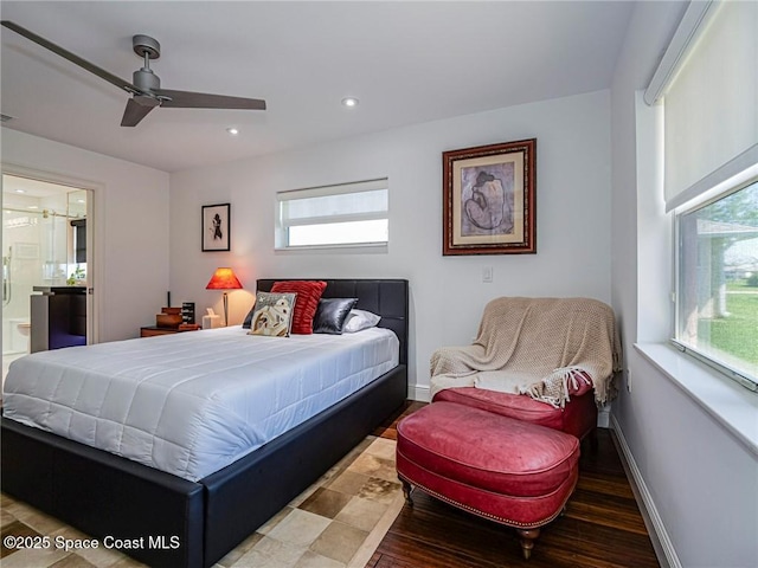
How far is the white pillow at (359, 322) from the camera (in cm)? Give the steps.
Endpoints: (344, 320), (380, 320)
Real size ≈ 30.4 cm
Size in the image = 380 - 344 = 36 px
Focal length ≈ 370 px
Depth = focal length · real size / size in the image = 370 · 30.4 / 36 = 312.4 cm
